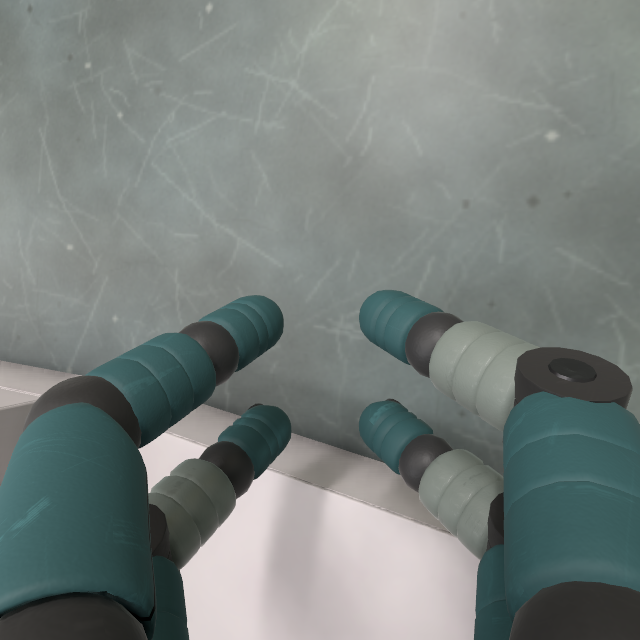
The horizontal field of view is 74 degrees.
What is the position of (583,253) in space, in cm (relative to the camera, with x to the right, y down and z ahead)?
(11.6, -2.9, 18.7)

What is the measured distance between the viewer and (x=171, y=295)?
0.809ft

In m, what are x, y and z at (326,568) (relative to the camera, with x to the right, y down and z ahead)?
(0.003, 0.099, 0.170)

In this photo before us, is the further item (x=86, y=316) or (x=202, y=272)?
(x=86, y=316)

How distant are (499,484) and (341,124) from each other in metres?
0.184

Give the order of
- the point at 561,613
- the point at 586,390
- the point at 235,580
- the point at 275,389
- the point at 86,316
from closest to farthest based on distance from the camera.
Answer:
1. the point at 561,613
2. the point at 586,390
3. the point at 235,580
4. the point at 275,389
5. the point at 86,316

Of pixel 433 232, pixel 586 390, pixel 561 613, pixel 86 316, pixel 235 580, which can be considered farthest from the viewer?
pixel 86 316

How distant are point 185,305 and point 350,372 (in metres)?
0.102

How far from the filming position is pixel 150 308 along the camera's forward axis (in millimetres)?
251

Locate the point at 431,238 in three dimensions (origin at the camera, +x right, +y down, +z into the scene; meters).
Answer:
(0.054, -0.039, 0.205)

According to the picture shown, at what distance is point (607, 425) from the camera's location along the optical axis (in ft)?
0.198

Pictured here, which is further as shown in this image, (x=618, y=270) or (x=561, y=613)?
(x=618, y=270)

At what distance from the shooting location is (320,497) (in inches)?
6.72

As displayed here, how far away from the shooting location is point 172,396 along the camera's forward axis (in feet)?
0.274

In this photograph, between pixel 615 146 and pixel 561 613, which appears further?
pixel 615 146

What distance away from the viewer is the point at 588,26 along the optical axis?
0.186 meters

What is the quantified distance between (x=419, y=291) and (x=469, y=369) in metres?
0.127

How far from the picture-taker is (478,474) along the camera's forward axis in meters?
0.102

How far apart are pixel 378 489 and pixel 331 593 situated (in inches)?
1.72

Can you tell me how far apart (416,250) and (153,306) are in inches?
6.02

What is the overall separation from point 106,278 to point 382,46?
20.1 centimetres

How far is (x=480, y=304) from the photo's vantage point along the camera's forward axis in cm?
19.9

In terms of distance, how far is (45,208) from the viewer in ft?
0.893
